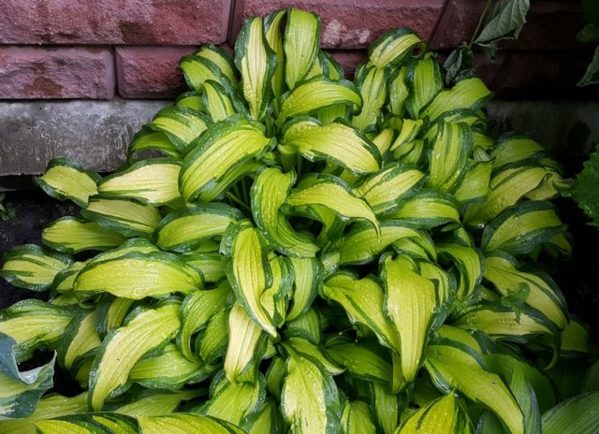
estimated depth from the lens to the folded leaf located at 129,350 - 98 cm
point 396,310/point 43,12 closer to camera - point 396,310
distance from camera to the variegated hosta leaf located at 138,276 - 101 cm
